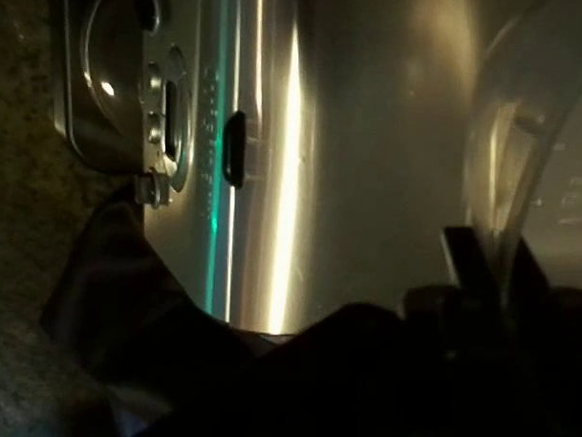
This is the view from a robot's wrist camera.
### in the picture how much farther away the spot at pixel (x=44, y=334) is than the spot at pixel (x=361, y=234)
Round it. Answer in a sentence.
With the spot at pixel (x=361, y=234) set to zero depth, the spot at pixel (x=44, y=334) sits at 13 inches.

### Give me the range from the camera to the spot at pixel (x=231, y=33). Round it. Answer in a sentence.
The camera is separated from the spot at pixel (x=231, y=33) by 11 inches.

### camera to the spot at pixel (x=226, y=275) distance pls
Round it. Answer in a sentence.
The camera sees the spot at pixel (x=226, y=275) at a depth of 12 inches.

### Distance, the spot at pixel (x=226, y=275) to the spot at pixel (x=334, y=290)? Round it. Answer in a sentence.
The spot at pixel (x=334, y=290) lies at a distance from the spot at pixel (x=226, y=275) of about 2 inches.

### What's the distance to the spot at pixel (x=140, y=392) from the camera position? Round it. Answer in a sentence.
Measured from the camera, the spot at pixel (x=140, y=392) is 23 inches away.

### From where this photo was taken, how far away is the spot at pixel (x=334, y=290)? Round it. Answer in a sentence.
From the viewpoint of this photo, the spot at pixel (x=334, y=290) is 12 inches away.

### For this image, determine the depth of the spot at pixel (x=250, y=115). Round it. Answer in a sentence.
The distance from the camera to the spot at pixel (x=250, y=115) is 11 inches.

